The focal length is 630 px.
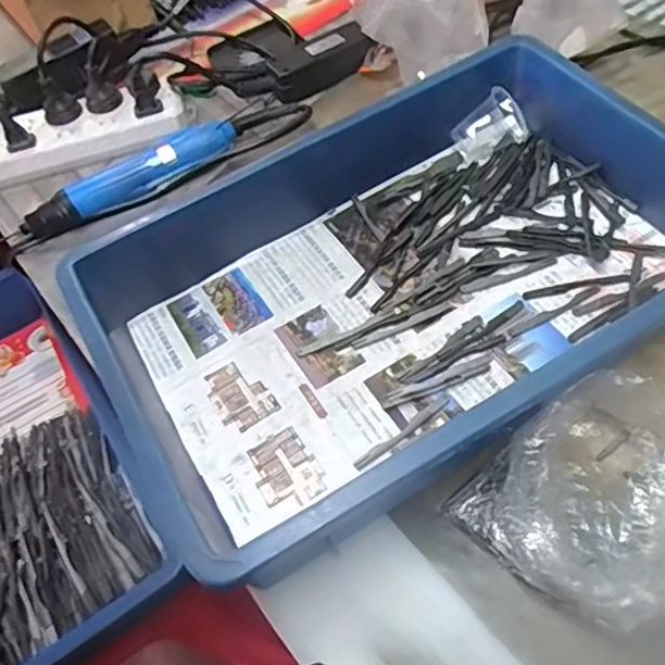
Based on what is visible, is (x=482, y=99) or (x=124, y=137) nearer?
(x=482, y=99)

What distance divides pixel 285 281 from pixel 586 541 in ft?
0.972

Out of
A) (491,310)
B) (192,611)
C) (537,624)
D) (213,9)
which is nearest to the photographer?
(537,624)

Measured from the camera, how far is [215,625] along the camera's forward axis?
612mm

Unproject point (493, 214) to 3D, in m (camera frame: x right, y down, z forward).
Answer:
(0.134, -0.098, 0.523)

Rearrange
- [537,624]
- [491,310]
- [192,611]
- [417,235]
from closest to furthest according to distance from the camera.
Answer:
[537,624]
[491,310]
[417,235]
[192,611]

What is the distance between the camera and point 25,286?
73.4 centimetres

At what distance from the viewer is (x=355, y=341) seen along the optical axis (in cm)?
46.9

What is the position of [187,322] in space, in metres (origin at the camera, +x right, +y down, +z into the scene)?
(-0.115, -0.008, 0.515)

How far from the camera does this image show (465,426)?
336mm

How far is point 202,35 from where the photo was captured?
29.15 inches

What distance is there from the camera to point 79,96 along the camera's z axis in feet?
2.226

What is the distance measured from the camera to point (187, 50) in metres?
0.754

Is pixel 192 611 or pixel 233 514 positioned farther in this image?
pixel 192 611

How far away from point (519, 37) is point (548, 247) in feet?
0.631

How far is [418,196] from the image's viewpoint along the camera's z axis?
21.49 inches

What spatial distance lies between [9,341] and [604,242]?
652 mm

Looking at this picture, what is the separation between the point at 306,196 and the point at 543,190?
19.8 centimetres

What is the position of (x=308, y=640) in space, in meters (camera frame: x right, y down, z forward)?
(-0.014, 0.174, 0.351)

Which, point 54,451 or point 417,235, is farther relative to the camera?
point 54,451

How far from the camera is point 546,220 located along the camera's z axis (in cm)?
51.2

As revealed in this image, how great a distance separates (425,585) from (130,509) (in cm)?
30.2

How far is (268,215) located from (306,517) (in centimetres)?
28.7
